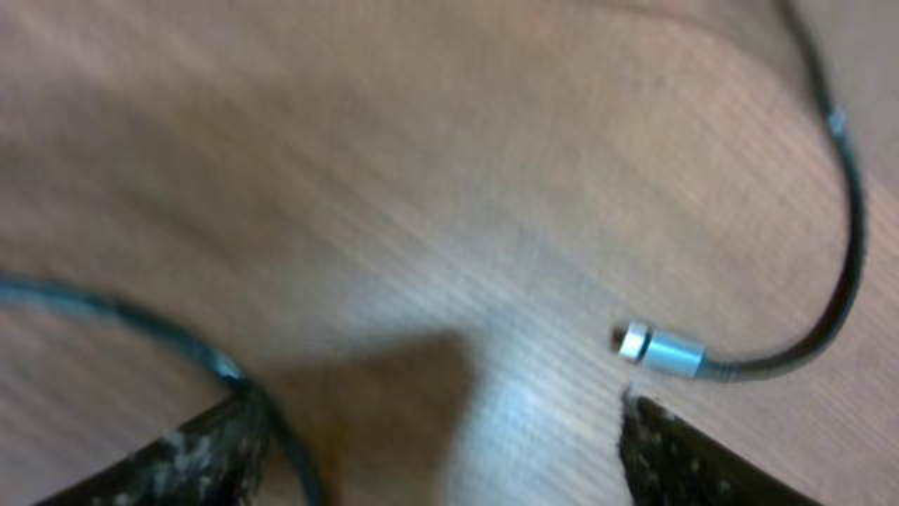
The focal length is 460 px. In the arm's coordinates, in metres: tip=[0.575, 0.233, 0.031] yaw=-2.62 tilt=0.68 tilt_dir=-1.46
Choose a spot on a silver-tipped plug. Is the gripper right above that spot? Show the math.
Silver-tipped plug: at (669, 353)
Spot straight below the gripper: (408, 392)
Error right in the picture ≈ 0.090 m
Error up in the picture ≈ 0.010 m
Picture right, in the arm's axes = (cos(yaw), sin(yaw)) = (cos(-2.62), sin(-2.62)) = (-0.867, -0.498)
Picture up, in the arm's axes = (-sin(yaw), cos(yaw)) = (0.498, -0.867)
Move = error right * picture right + error up * picture up = 0.090 * (-0.867, -0.498) + 0.010 * (0.498, -0.867) = (-0.073, -0.053) m
New position = tip + move = (0.575, 0.233) + (-0.073, -0.053) = (0.502, 0.180) m
Length of the move = sqrt((-0.073)^2 + (-0.053)^2) = 0.090 m
Lined up (within 0.02 m)? 0.090 >= 0.02, so no
